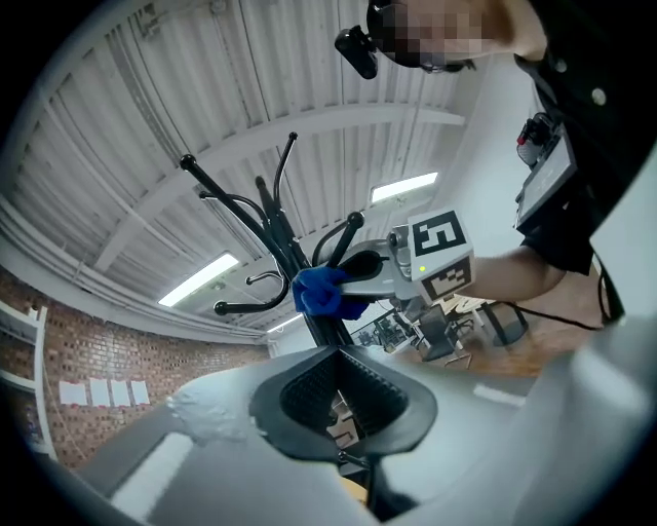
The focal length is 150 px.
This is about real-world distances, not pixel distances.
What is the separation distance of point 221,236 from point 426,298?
2361mm

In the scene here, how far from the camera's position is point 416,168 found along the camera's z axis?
2.448 metres

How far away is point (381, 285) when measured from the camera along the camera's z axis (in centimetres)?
18.4

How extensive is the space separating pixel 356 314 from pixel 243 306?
0.154 metres

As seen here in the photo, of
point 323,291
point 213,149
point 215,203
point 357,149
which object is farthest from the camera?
point 357,149

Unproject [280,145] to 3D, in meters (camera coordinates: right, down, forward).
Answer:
(-0.560, -1.277, 1.311)

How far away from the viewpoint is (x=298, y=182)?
1775mm

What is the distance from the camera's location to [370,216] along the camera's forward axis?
277.7cm

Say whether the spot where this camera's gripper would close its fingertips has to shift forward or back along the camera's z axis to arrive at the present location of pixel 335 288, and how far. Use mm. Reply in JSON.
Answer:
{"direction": "forward", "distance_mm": 85}

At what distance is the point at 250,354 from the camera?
3.901m

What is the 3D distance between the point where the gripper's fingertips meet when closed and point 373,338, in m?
5.565

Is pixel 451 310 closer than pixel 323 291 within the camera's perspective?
No

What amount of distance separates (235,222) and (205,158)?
96.8 cm

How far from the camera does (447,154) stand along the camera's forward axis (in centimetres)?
209.2

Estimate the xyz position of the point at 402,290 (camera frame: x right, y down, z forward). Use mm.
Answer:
(78, 25, 168)

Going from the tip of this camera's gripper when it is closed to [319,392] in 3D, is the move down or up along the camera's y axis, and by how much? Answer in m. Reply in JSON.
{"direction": "down", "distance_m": 0.024}

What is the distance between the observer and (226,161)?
990 millimetres

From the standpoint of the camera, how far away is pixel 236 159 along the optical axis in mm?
1026

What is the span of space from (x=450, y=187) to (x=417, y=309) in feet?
11.794

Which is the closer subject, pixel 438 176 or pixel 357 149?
pixel 357 149

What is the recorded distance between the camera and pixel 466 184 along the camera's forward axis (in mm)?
2113

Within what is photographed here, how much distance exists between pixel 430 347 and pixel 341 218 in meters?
2.675

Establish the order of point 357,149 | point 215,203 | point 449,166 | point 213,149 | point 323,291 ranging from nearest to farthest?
point 323,291
point 213,149
point 215,203
point 357,149
point 449,166

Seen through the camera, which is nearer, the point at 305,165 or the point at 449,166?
the point at 305,165

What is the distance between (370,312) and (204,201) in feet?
16.900

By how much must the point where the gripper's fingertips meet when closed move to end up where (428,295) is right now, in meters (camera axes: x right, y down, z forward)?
(0.093, -0.024, 0.042)

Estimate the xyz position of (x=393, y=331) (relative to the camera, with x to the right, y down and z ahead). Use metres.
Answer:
(2.052, 2.203, 5.005)
